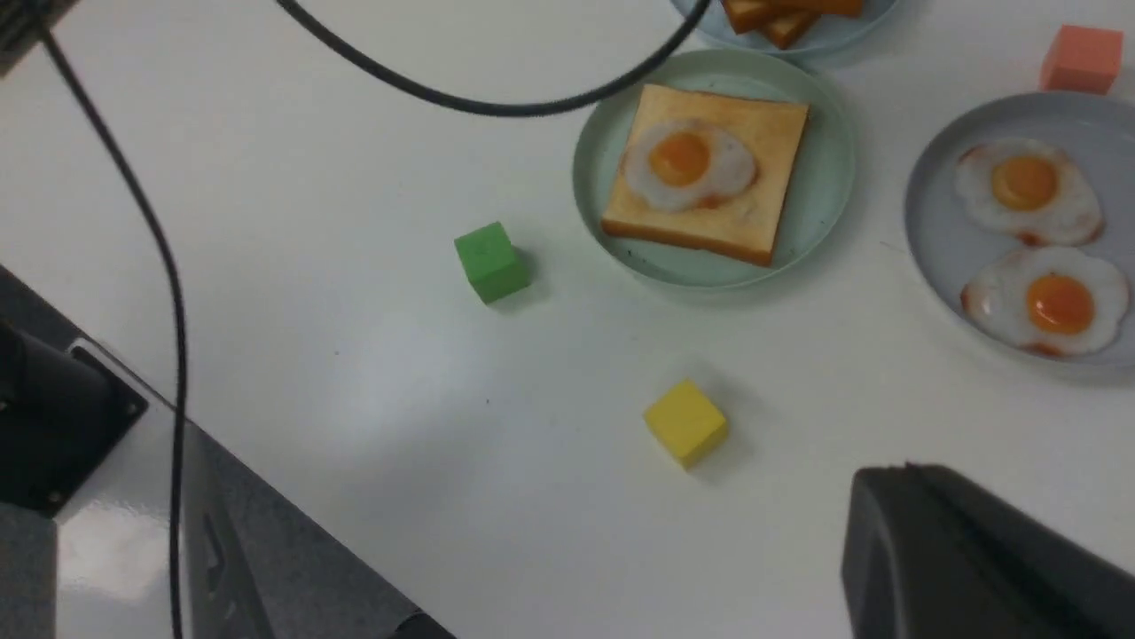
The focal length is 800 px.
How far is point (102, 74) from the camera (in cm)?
71.1
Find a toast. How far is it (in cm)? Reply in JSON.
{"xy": [731, 229], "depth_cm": 51.9}
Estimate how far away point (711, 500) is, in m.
0.477
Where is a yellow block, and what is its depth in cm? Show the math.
Location: (687, 422)
Endpoints: (664, 396), (710, 451)
Apparent size = √((710 − 664)² + (451 − 396)²) = 72 px
Physical size ≈ 4.2 cm
Distance = focal length × physical size / apparent size = 800 × 4.2 / 72 = 46.7 cm
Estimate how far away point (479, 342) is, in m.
0.545
